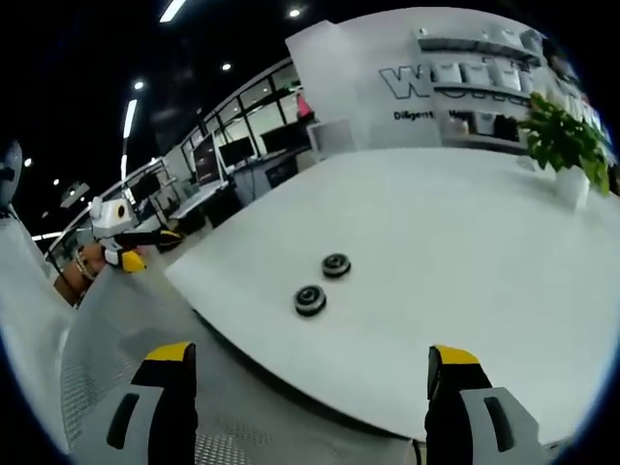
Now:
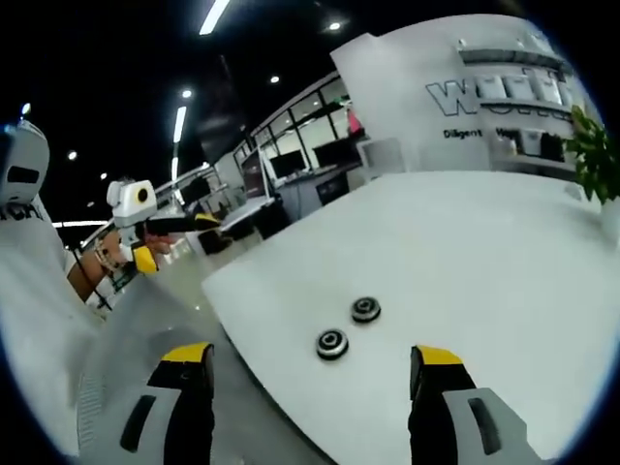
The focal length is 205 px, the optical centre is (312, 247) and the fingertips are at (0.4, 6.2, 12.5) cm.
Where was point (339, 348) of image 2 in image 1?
[318, 302]
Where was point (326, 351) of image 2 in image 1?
[306, 306]
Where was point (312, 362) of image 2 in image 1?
[292, 320]
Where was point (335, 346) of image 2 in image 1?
[314, 301]
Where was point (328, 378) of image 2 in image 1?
[313, 332]
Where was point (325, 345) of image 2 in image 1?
[303, 301]
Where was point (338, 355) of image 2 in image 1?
[317, 309]
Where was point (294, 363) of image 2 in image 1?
[275, 325]
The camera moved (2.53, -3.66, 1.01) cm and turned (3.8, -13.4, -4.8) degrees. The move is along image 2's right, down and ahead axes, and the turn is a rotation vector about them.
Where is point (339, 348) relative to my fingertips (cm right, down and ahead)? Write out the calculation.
Same point in image 1: (318, 302)
Lens distortion: too large to triangulate
Depth by eye: about 22.6 cm
Right of the camera: about 3.3 cm
Down from the camera: about 12.2 cm
From the fingertips = (right, down, depth) - fingertips = (3.3, 12.2, 22.6) - (0.4, 6.2, 12.5) = (2.9, 6.0, 10.1) cm
Between the fingers? no
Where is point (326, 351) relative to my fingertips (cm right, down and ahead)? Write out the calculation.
Same point in image 1: (306, 306)
Lens distortion: too large to triangulate
Depth by eye: about 22.8 cm
Right of the camera: about 1.8 cm
Down from the camera: about 12.7 cm
From the fingertips = (right, down, depth) - fingertips = (1.8, 12.7, 22.8) - (0.4, 6.2, 12.5) = (1.4, 6.5, 10.3) cm
Between the fingers? no
